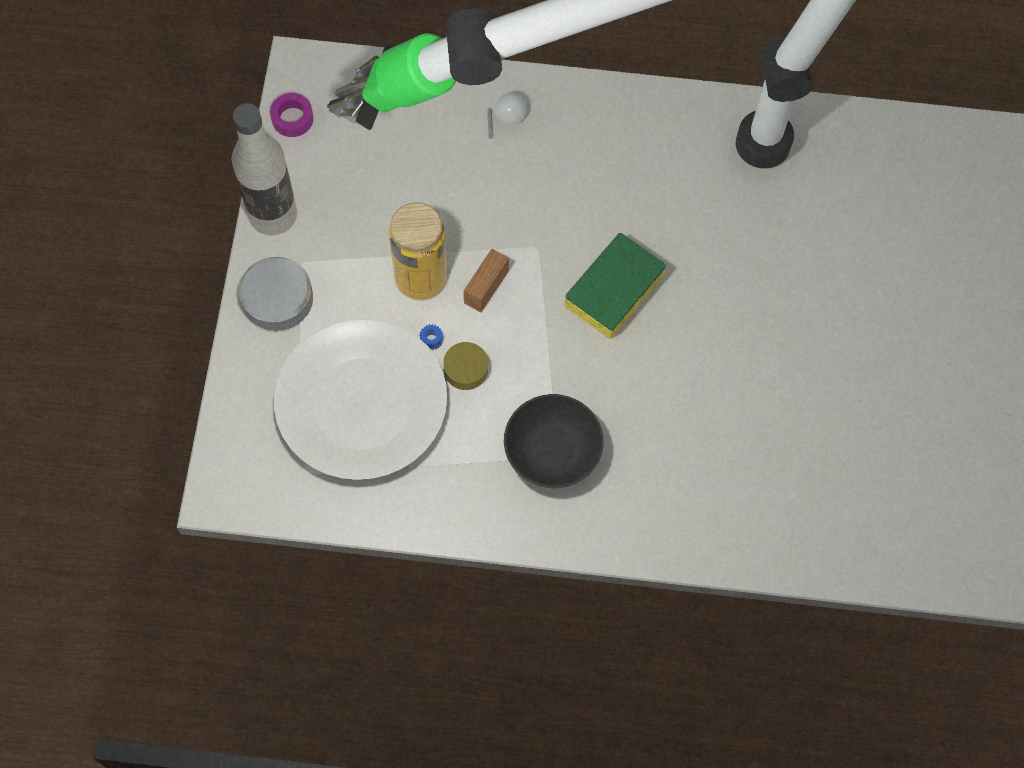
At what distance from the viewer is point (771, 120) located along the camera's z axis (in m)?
1.940

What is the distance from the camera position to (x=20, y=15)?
125.02 inches

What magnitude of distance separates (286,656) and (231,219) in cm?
83.1

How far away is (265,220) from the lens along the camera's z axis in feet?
6.375

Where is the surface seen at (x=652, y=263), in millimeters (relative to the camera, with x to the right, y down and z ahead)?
(168, -144, 1938)

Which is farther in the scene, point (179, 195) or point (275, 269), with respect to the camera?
point (179, 195)

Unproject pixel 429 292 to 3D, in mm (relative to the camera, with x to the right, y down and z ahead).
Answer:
(-98, -109, 1929)

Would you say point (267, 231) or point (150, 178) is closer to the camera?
point (267, 231)

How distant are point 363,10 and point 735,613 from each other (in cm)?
137.8

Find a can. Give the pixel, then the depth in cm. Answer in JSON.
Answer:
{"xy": [276, 293], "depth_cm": 191.2}

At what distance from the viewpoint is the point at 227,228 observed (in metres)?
3.011

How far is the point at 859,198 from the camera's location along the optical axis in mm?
2009

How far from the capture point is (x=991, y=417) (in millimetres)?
1904

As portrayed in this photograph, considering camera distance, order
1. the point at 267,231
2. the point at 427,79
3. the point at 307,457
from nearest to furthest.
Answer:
the point at 427,79
the point at 307,457
the point at 267,231

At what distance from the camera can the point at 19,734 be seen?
2.666 m

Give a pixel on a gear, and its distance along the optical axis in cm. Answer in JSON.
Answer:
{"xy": [434, 332], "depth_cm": 192.4}

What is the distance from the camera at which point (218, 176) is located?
10.008 feet

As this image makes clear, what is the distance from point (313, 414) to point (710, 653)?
1094mm

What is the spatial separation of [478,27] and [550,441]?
19.80 inches
